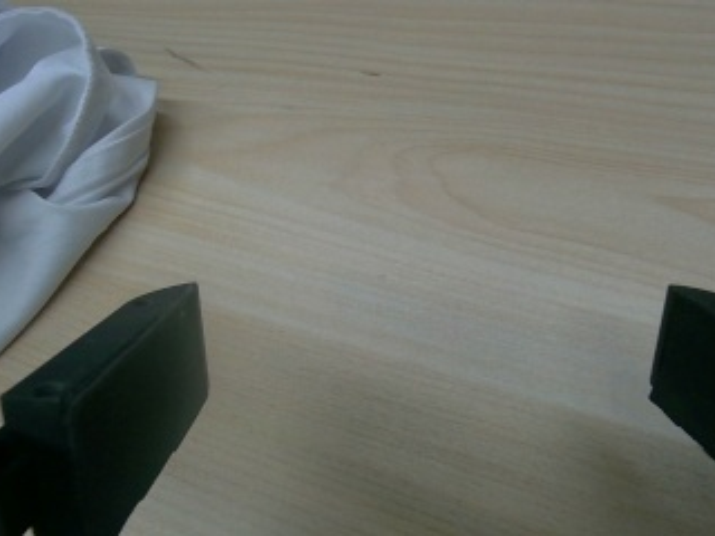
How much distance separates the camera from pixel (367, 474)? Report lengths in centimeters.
about 11.0 cm
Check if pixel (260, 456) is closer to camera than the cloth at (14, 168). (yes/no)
yes
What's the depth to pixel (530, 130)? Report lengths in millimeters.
about 158 mm
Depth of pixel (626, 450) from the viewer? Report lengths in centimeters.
about 10.2 cm
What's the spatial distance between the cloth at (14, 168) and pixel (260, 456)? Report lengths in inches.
about 4.7 in
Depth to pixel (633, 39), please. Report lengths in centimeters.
about 17.4 cm
